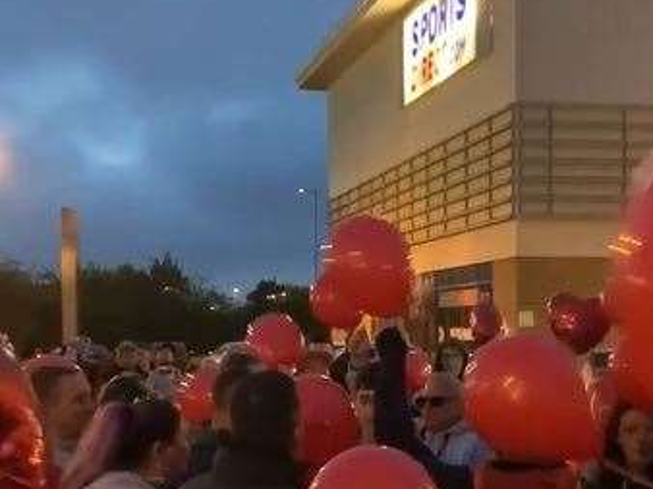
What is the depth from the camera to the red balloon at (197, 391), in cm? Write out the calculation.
Edge pixels: (206, 357), (196, 424)
True size across the view ≈ 36.6 cm
Size in pixels = √((206 - 196)² + (424 - 357)²) = 68 px
Focal length ≈ 1370 px
Depth = focal length · true size / size in pixels = 1370 · 36.6 / 68 = 737.4 cm
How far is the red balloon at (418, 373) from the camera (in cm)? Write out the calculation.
Edge pixels: (416, 348), (416, 392)
True size across the view ≈ 23.7 cm
Size in pixels = 392 - 348 = 44 px
Depth = focal length · true size / size in pixels = 1370 · 23.7 / 44 = 737.9 cm
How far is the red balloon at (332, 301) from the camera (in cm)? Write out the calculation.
Edge pixels: (312, 286), (354, 328)
True size across the view ≈ 27.8 cm
Size in pixels = √((354 - 312)² + (328 - 286)²) = 59 px
Depth = focal length · true size / size in pixels = 1370 · 27.8 / 59 = 645.5 cm
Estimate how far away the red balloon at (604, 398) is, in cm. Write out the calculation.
Edge pixels: (595, 372), (605, 434)
True size across the view ≈ 22.3 cm
Size in pixels = √((605 - 595)² + (434 - 372)²) = 63 px
Depth = focal length · true size / size in pixels = 1370 · 22.3 / 63 = 484.9 cm
